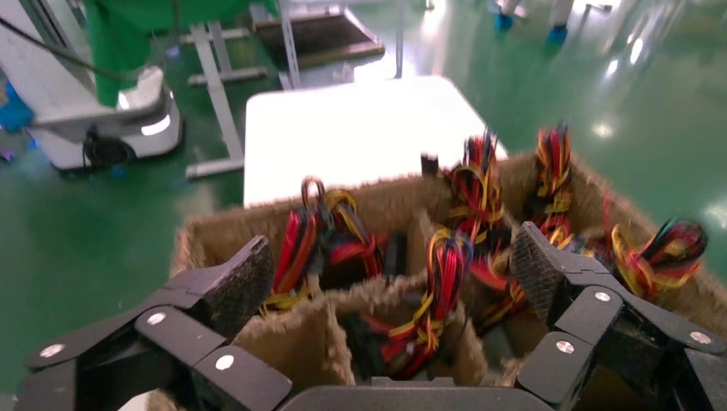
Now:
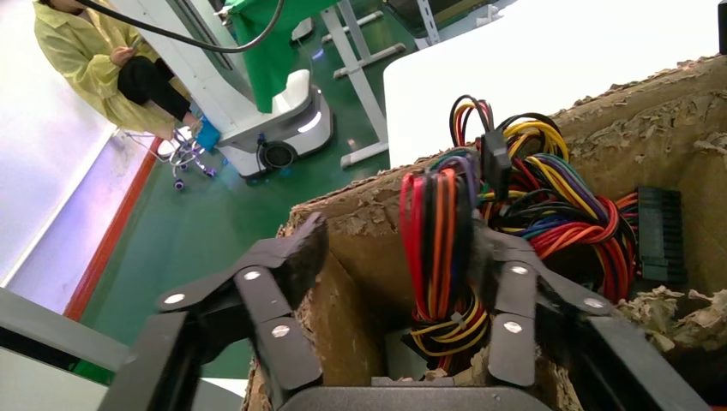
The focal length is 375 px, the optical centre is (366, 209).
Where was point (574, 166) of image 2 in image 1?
[359, 217]
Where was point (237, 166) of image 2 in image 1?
[52, 155]
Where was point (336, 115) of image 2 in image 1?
[186, 122]
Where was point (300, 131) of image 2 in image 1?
[143, 132]
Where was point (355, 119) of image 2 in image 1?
[206, 130]
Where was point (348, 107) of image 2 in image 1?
[201, 117]
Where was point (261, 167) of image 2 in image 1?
[87, 162]
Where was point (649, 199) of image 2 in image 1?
[393, 239]
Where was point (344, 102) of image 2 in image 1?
[197, 111]
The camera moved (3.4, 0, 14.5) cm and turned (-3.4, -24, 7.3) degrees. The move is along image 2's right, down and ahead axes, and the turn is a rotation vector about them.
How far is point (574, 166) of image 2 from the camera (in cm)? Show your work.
Match in image 1: (359, 217)
Lens distortion: small
Without the rotation = (359, 217) rotated by (3.4, 24, -7.3) degrees = (524, 184)
Disparity in x = 524 − 574 = -50 px
Pixels from centre = 524 − 366 = 158 px
Depth = (focal length × move right − pixels from centre × move ahead) / disparity = (375 × 3.4 − 158 × 14.5) / (-50) = (1275 − 2291) / (-50) = -1016 / (-50) = 20.3 cm
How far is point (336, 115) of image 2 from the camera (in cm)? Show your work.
Match in image 1: (186, 122)
Lens distortion: small
Without the rotation = (186, 122) rotated by (3.4, 24, -7.3) degrees = (344, 120)
Disparity in x = 344 − 336 = 8 px, too small to triangulate
Depth ≈ 229.9 cm
